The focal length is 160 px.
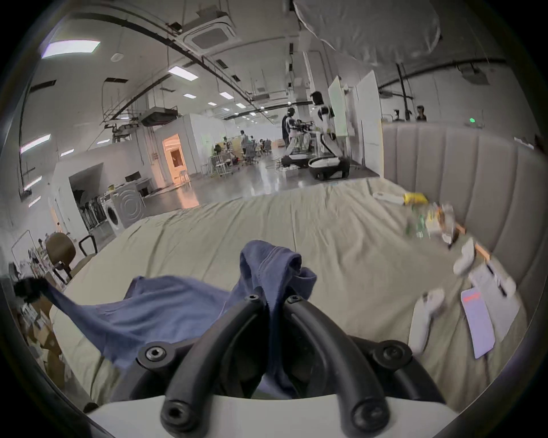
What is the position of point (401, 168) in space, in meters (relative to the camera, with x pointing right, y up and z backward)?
(0.653, 0.261, -0.638)

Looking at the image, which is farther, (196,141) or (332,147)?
(196,141)

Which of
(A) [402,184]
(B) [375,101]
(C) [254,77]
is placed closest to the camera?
(A) [402,184]

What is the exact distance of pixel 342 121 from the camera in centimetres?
298.4

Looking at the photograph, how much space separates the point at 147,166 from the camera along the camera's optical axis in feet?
18.068

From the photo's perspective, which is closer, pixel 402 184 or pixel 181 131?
pixel 402 184

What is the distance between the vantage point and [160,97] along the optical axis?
4.524 metres

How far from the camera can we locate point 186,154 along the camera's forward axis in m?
6.042

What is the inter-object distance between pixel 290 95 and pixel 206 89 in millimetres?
3756

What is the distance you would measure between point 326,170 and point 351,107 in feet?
6.362

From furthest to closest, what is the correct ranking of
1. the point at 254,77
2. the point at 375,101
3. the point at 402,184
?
the point at 254,77, the point at 375,101, the point at 402,184

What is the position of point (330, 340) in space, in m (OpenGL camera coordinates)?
(0.024, -0.051, -0.053)

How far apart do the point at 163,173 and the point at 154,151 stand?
1187mm

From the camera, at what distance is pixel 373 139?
88.99 inches

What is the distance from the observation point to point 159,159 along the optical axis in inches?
235.41

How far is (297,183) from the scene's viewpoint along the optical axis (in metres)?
2.964

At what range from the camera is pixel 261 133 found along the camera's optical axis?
635.3cm

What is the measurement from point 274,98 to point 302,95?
1266 millimetres

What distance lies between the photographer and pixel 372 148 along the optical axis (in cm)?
242.2

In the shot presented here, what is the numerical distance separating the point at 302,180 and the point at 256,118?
5140mm

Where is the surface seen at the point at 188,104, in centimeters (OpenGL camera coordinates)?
(-384.2, 514.6, -537.4)

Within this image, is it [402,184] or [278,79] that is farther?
[278,79]

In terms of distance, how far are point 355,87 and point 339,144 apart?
1441mm
